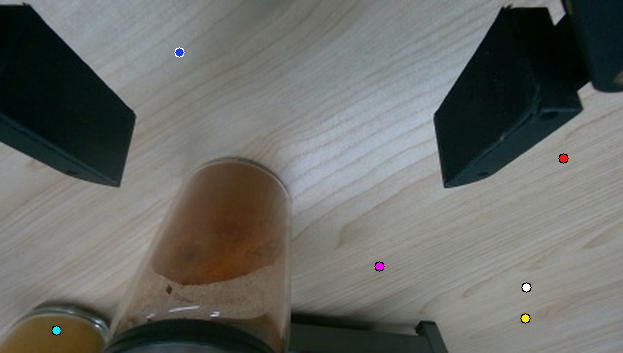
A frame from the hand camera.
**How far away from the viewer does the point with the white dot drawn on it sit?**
About 22.3 centimetres from the camera.

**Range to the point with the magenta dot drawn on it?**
About 21.2 centimetres.

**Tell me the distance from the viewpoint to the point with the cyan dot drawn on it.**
20.4 centimetres, roughly.

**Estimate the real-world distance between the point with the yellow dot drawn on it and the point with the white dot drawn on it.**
3.7 centimetres or so.

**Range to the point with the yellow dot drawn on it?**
24.1 centimetres from the camera.

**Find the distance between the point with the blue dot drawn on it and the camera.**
Somewhere near 13.9 centimetres.

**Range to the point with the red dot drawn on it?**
I'd estimate 16.9 centimetres.

